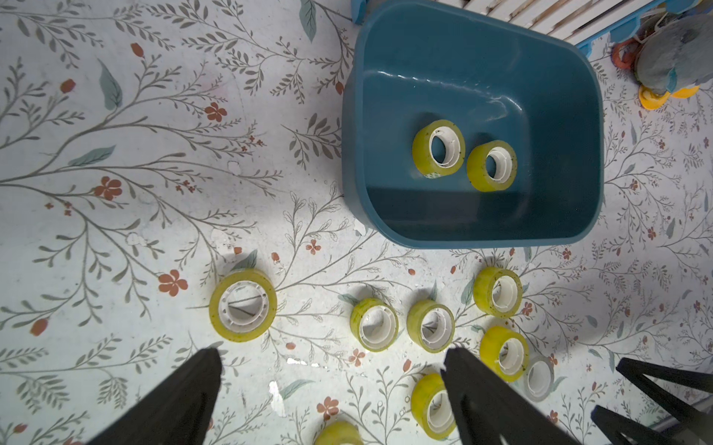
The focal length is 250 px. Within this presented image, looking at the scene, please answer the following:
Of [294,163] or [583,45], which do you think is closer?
[294,163]

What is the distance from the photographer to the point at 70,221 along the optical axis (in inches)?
6.70

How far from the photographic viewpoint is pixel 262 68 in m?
0.208

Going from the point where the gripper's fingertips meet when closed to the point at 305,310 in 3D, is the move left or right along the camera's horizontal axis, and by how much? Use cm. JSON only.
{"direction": "left", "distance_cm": 3.0}

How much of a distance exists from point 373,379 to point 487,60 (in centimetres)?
30.1

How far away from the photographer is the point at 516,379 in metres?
0.269

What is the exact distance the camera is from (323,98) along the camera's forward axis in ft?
0.735

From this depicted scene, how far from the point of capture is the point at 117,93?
17.8cm

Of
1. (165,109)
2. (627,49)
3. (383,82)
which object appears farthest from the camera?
(627,49)

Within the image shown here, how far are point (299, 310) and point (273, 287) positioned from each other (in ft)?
0.116

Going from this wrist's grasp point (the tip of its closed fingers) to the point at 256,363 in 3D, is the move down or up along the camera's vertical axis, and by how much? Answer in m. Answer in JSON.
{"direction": "down", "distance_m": 0.060}

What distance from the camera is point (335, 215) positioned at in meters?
0.226

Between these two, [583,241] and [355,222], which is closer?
[355,222]

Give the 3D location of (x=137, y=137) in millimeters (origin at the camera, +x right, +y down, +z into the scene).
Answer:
(-146, -57, 181)

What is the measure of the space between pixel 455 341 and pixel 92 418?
0.993 feet

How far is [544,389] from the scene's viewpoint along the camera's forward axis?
0.288m

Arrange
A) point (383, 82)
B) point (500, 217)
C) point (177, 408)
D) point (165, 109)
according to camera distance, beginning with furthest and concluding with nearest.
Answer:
point (500, 217) > point (383, 82) > point (165, 109) > point (177, 408)

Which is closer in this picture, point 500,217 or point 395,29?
point 395,29

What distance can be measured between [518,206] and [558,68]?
130 millimetres

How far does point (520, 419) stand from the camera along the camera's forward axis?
6.1 centimetres

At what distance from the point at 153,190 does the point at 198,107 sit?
68 mm

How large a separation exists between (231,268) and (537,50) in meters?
0.317

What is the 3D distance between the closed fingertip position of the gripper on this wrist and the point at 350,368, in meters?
0.152

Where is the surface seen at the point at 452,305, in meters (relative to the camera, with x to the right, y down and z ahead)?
(0.117, 0.082, 0.258)

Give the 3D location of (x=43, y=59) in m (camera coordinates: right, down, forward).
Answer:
(-0.197, -0.101, 0.166)

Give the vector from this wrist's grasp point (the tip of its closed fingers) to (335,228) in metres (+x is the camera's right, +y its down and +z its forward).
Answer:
(-0.003, -0.043, 0.131)

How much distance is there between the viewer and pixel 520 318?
0.284 metres
